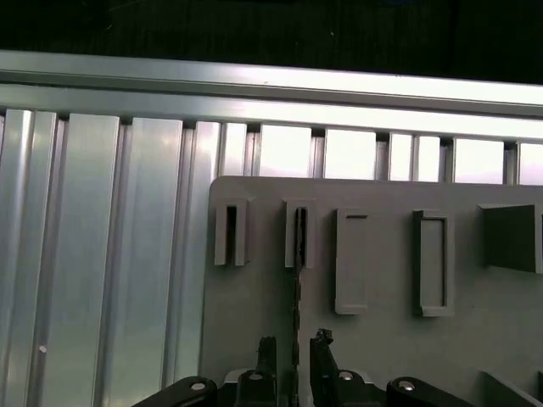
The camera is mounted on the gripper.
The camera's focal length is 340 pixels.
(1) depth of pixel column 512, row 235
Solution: 0.171 m.
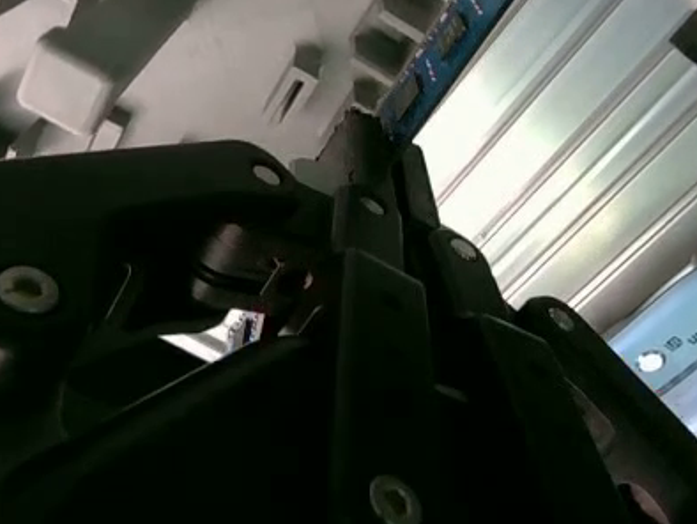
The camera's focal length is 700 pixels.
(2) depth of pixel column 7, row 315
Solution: 0.070 m.
